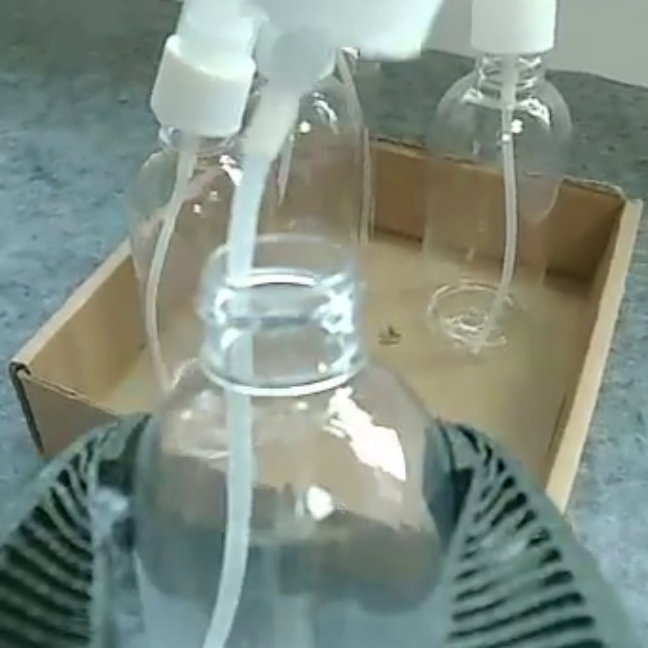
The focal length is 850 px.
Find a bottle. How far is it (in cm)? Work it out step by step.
Position in the image: (343, 525)
Opposite edges: (135, 482), (448, 482)
Size in the image = 448 - 135 = 313 px
Actual size ≈ 3.9 cm
Distance from the camera = focal length × actual size / size in the image = 850 × 3.9 / 313 = 10.6 cm
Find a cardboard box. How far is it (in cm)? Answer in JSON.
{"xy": [523, 408], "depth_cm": 27.5}
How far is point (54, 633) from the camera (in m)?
0.089
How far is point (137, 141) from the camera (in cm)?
40.3
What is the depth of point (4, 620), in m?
0.087
